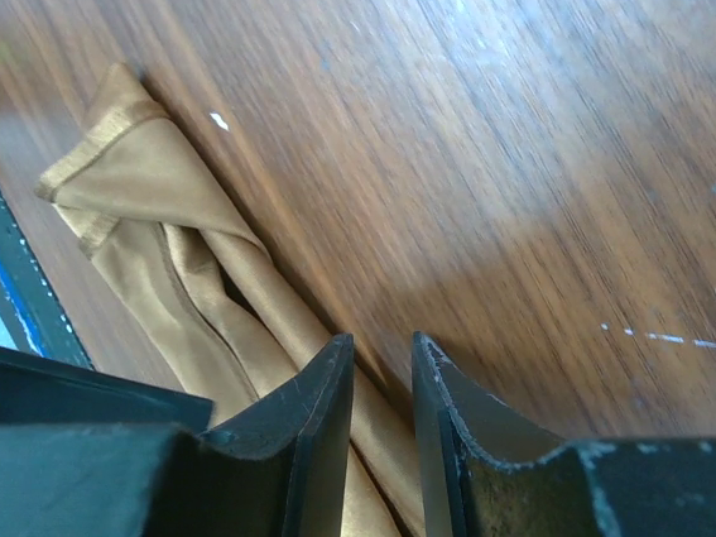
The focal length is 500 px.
The spot at pixel (560,84) closer than the spot at pixel (418,269)? Answer: yes
Find out if the spot at pixel (715,512) is farther than 10 millimetres from the camera Answer: yes
How far is the spot at pixel (551,276) from me, looking through this camera (mm)? Roughly is fine. Answer: approximately 119 millimetres
Distance from the spot at pixel (418,269) to the spot at pixel (560,84) (mm)? Roughly is fine. Answer: approximately 61 millimetres
Find the depth of the spot at pixel (525,128). Answer in mm. Roughly is fine. Answer: approximately 113 millimetres
Along the viewing direction, how far away is the spot at pixel (515,528) (mm)? Roughly is fine. Answer: approximately 48 millimetres
What distance is there between the spot at pixel (715,512) and the spot at pixel (221,0) (mm)? Roughly is fine. Answer: approximately 177 millimetres
